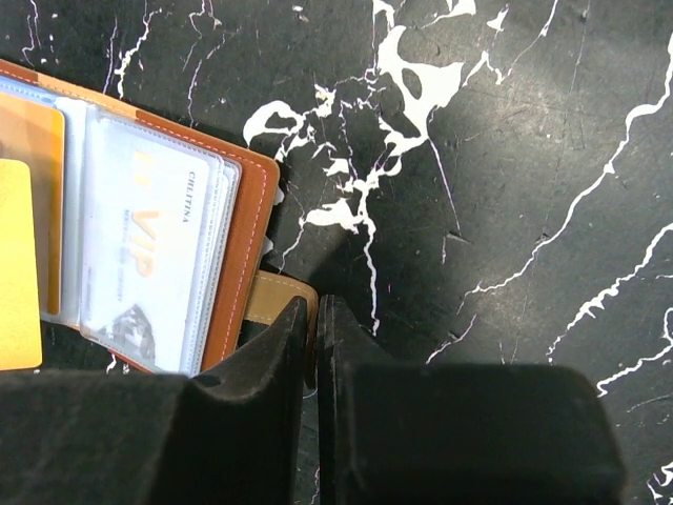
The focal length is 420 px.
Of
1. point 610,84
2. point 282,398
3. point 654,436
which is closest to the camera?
point 282,398

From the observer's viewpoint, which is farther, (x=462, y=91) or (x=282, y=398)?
(x=462, y=91)

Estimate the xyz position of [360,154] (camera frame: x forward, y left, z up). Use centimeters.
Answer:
(13.8, -0.8, 3.4)

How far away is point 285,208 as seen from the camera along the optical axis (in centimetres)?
15.0

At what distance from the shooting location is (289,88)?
0.14 m

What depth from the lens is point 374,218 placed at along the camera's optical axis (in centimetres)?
14.4

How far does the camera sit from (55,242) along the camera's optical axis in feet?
0.54

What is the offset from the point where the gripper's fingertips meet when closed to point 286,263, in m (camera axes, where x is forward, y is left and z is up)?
(0.007, 0.011, 0.014)

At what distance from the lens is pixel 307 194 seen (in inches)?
5.76

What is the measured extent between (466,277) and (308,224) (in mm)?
58

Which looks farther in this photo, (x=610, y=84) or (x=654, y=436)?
(x=654, y=436)

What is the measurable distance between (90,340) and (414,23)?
0.17 meters

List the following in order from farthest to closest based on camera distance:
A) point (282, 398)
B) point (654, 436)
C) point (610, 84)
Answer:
1. point (654, 436)
2. point (610, 84)
3. point (282, 398)

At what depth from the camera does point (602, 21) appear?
113 millimetres

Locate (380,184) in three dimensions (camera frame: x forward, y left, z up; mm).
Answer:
(140, -14, 24)

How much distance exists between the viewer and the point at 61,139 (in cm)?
14.8

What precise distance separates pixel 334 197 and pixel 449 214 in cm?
3.9

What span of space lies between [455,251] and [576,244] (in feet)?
0.12

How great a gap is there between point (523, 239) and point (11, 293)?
182 mm

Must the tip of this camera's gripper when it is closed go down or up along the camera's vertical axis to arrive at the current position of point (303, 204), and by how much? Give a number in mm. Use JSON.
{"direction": "up", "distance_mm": 35}

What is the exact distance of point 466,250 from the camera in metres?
0.14

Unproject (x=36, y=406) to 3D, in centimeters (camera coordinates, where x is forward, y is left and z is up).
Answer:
(3.2, 2.3, -1.2)

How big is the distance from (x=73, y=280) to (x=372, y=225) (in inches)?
4.90

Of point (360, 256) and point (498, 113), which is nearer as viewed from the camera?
point (498, 113)

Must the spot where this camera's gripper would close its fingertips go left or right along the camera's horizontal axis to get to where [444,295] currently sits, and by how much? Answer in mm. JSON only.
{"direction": "right", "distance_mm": 46}

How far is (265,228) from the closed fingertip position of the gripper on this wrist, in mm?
32

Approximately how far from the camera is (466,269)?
14.2 centimetres
